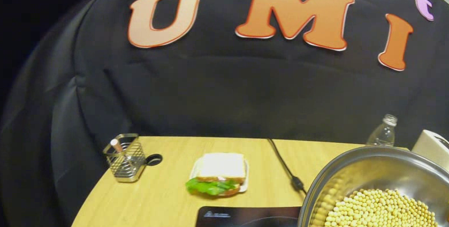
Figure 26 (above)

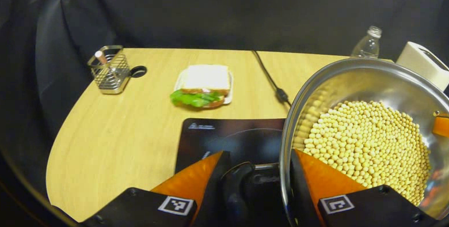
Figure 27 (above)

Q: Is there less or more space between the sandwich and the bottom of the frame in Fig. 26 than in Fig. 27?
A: less
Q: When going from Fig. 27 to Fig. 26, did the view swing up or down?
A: up
